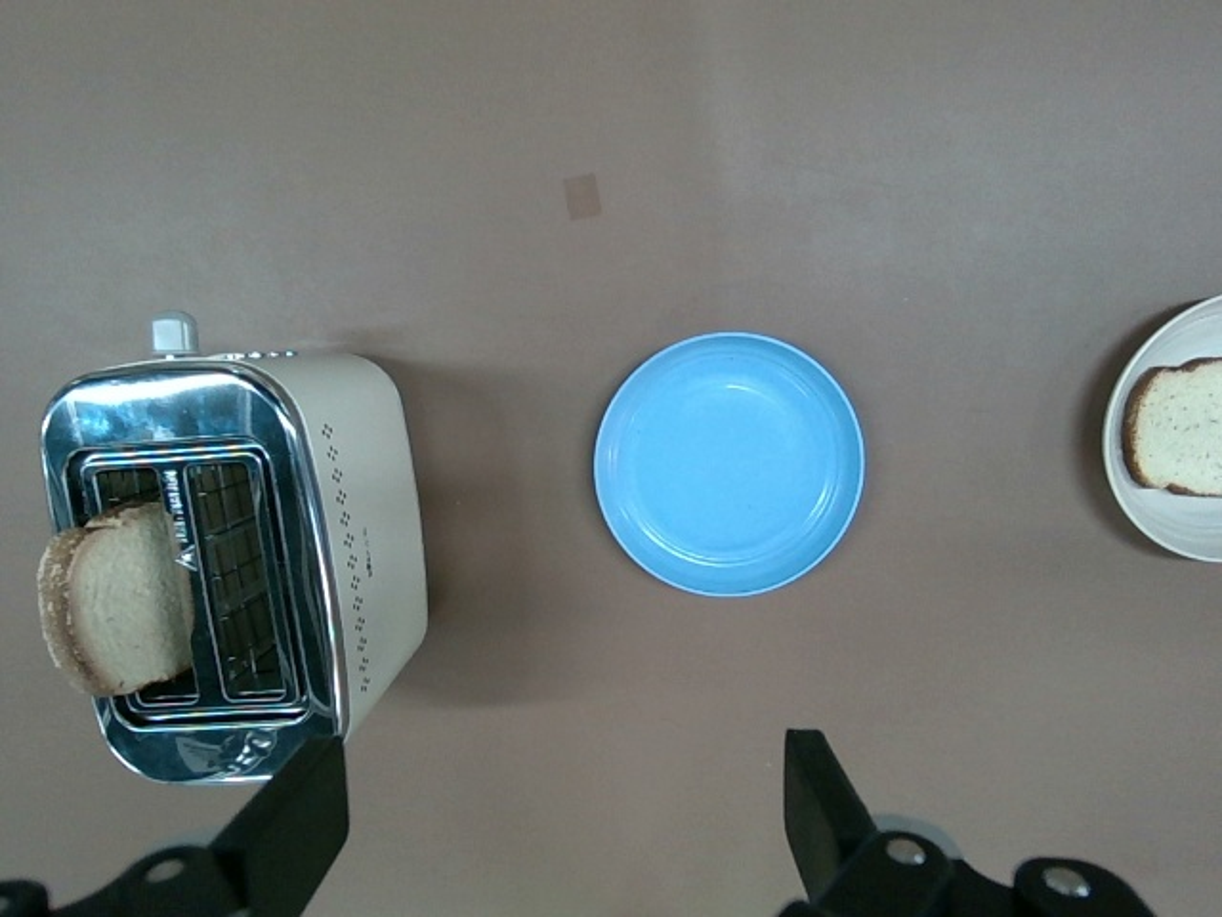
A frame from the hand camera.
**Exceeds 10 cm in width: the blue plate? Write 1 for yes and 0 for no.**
1

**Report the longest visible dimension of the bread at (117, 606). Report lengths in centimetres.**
9.6 cm

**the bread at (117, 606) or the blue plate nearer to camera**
The bread

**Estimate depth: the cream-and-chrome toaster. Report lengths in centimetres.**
39.6 cm

